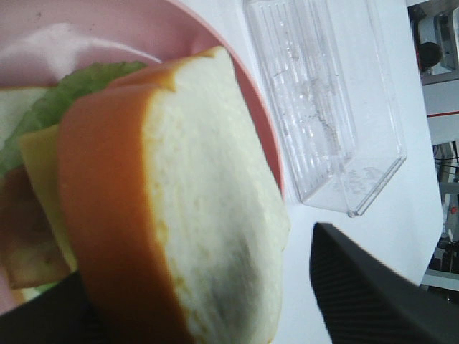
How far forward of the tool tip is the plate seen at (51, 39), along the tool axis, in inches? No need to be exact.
3in ahead.
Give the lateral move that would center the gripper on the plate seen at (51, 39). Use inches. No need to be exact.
3in left or so.
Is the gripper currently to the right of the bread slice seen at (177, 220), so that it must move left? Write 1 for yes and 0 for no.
1
